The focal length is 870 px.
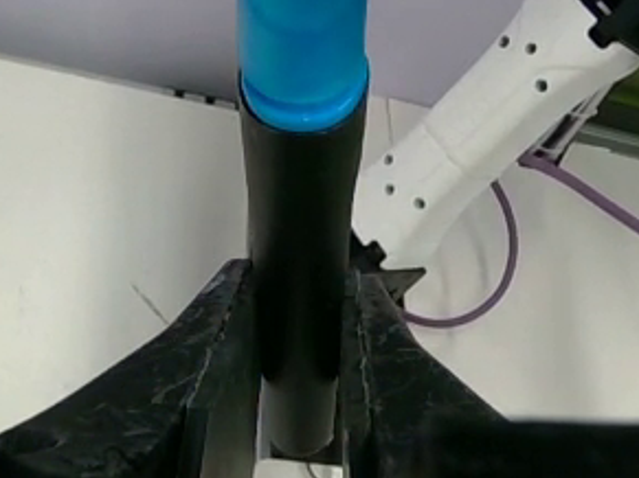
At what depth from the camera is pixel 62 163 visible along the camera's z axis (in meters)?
0.706

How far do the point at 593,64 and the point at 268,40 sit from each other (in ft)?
1.279

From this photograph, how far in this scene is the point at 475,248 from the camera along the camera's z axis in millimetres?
796

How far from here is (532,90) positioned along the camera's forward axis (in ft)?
1.558

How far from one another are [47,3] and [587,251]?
1.836 ft

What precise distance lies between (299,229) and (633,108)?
265.3cm

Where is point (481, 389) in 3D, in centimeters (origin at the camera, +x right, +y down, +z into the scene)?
(13.2, 12.1, 70.4)

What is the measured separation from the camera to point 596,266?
837mm

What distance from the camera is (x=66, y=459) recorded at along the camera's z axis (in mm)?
71

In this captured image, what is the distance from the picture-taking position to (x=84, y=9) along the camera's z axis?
76.5 cm

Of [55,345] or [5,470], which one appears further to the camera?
[55,345]

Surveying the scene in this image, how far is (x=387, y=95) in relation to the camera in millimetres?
860

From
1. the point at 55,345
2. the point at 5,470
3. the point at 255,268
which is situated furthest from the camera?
the point at 55,345

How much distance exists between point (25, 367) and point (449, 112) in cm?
32.9

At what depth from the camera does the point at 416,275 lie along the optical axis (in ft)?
1.855

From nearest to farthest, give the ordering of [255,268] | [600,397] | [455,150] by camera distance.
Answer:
[255,268]
[455,150]
[600,397]

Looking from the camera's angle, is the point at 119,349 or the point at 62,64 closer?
the point at 119,349

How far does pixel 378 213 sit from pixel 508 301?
0.276 m

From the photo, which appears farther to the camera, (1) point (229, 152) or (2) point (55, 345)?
(1) point (229, 152)

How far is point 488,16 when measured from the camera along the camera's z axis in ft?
2.583

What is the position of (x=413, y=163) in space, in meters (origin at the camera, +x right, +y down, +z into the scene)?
(0.058, -0.047, 0.525)

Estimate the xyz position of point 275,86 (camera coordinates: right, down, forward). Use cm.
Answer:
(-0.5, -1.9, 10.6)

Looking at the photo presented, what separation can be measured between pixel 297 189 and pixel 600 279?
2.506ft
